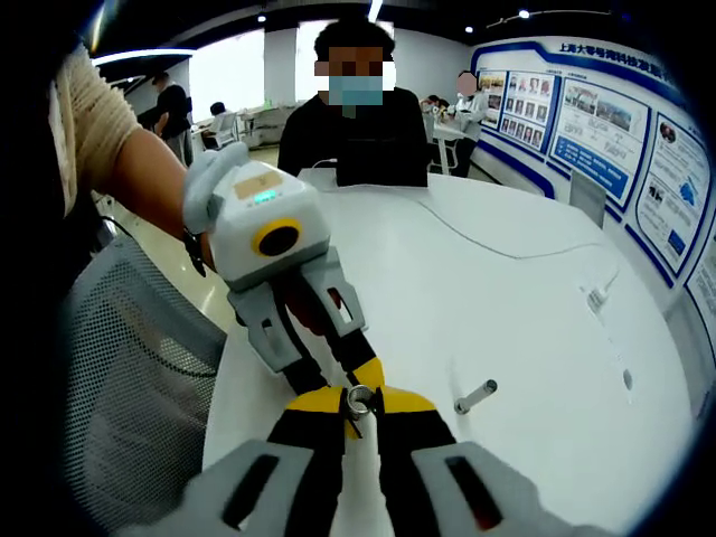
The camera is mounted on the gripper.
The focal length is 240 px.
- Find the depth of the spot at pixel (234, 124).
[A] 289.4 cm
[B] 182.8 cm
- A
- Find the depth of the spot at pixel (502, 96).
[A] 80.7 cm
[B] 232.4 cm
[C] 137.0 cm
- B
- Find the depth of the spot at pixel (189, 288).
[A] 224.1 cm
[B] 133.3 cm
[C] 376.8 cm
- B
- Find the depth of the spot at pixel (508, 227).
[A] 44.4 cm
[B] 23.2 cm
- A
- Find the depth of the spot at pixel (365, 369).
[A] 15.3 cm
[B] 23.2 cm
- A
